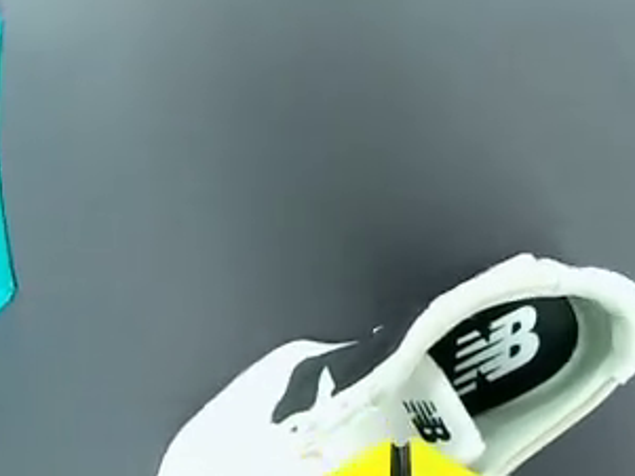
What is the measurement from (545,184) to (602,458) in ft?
0.632

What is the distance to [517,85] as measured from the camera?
0.286 m

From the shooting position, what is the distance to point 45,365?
31.0 cm

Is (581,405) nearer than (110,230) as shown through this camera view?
Yes

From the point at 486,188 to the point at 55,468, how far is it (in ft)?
1.325

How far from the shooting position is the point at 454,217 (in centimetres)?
27.4

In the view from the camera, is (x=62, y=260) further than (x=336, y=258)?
Yes

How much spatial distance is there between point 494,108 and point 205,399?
0.281 meters

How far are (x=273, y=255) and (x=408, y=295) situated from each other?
0.091 metres

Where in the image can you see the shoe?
(576, 308)

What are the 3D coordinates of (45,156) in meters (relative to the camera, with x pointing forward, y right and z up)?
(0.351, -0.254, 0.077)

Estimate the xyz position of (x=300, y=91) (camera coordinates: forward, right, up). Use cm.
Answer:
(31.4, -1.5, 10.6)

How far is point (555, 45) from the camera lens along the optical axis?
0.946ft

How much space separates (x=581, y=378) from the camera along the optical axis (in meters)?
0.177

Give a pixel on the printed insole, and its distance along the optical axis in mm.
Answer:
(498,357), 212 mm

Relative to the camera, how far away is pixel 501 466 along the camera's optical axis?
16.1 cm

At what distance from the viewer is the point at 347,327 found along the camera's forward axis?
0.273 m

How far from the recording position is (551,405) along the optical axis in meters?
0.179

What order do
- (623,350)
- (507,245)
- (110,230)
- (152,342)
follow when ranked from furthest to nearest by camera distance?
(110,230), (152,342), (507,245), (623,350)
